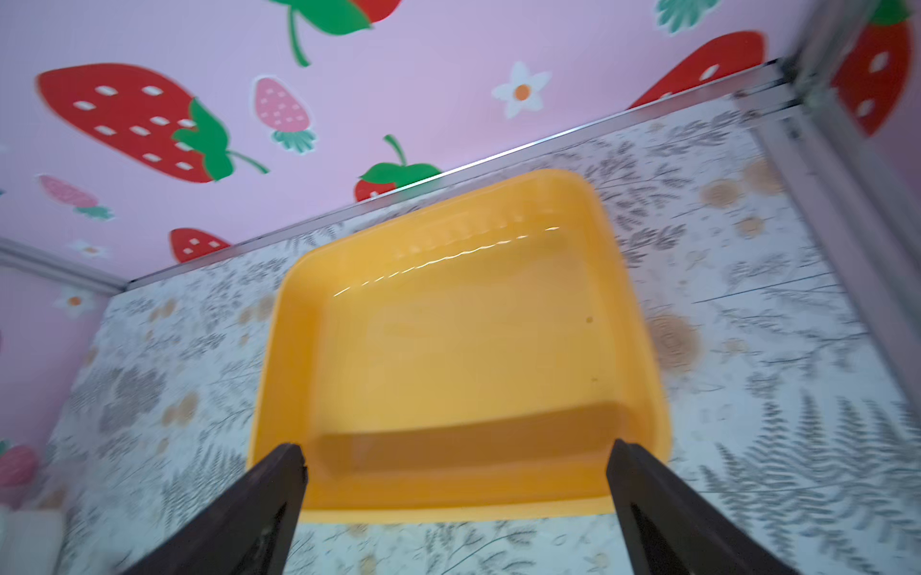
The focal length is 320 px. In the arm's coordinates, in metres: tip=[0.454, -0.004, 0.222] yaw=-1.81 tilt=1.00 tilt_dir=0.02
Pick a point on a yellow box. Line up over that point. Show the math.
Yellow box: pixel (462, 372)
Spot straight below the gripper: (548, 465)
Error right in the picture ≈ -0.076 m
Error up in the picture ≈ 0.077 m
Picture right, in the arm's axes = (cos(yaw), sin(yaw)) = (cos(-1.81), sin(-1.81)) = (-0.237, -0.972)
Picture up, in the arm's axes = (-sin(yaw), cos(yaw)) = (0.972, -0.237)
Move = error right · picture right + error up · picture up = -0.076 · (-0.237, -0.972) + 0.077 · (0.972, -0.237) = (0.093, 0.056) m
Goal = tip + move = (0.454, -0.004) + (0.093, 0.056) = (0.547, 0.052) m
Distance to move = √(0.093² + 0.056²) = 0.109 m
Lined up already (within 0.02 m)? 0.109 ≥ 0.02, so no
